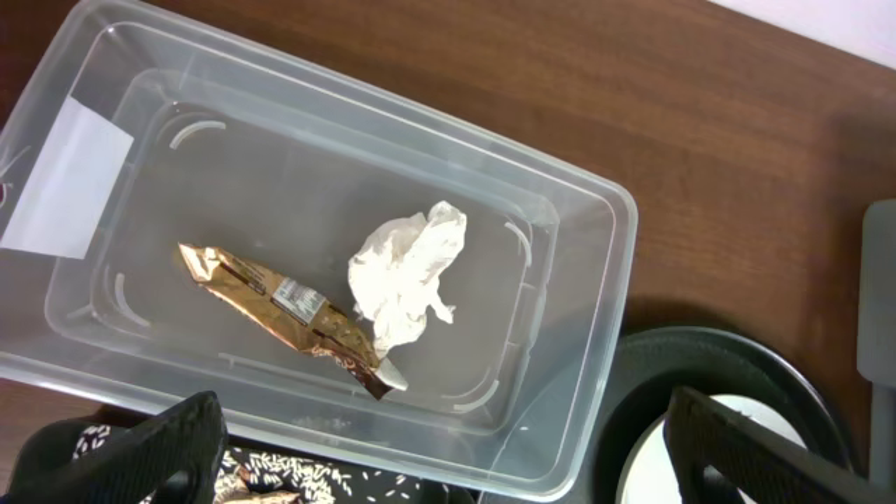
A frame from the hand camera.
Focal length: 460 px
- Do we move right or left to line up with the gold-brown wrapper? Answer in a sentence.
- I'm going with left.
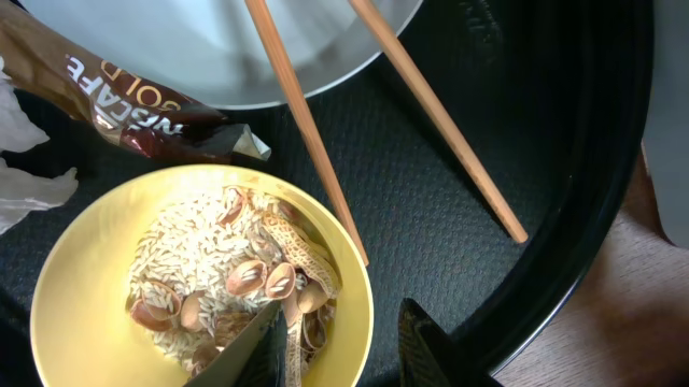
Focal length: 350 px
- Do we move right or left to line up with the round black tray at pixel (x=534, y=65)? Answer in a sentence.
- I'm going with right.
